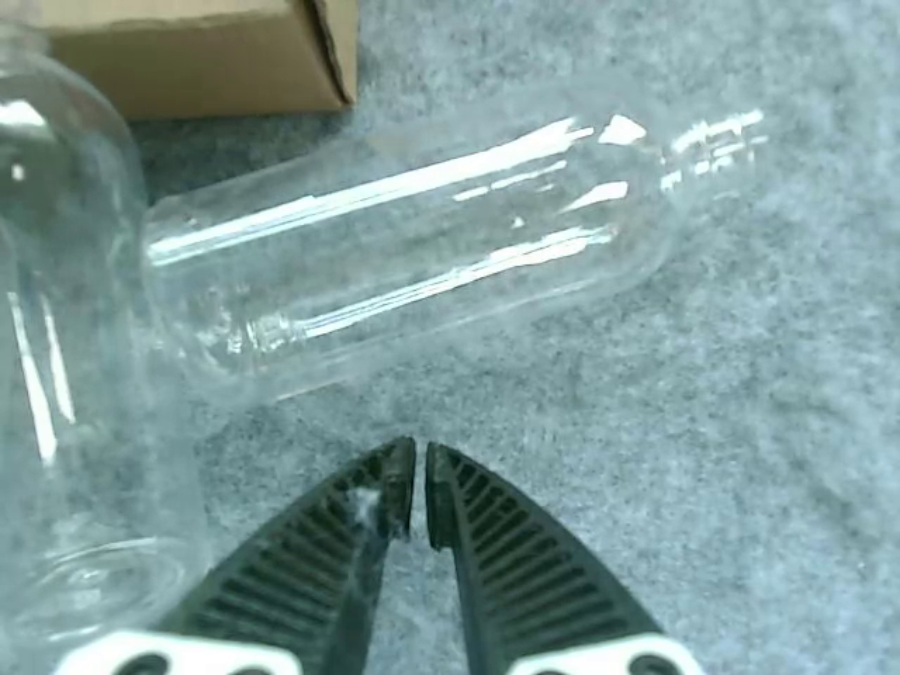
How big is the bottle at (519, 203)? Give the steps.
Actual size ≈ 14.2 cm
Endpoints: (163, 317), (766, 125)
Apparent size = sqrt((766 - 163)^2 + (317 - 125)^2) = 633 px
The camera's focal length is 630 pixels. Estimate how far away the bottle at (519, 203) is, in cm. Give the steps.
Distance = focal length * actual size / apparent size = 630 * 14.2 / 633 = 14.1 cm
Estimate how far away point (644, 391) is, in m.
0.136
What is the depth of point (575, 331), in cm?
13.8
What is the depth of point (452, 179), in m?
0.144
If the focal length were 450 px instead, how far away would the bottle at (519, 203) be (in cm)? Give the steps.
Distance = focal length * actual size / apparent size = 450 * 14.2 / 633 = 10.1 cm
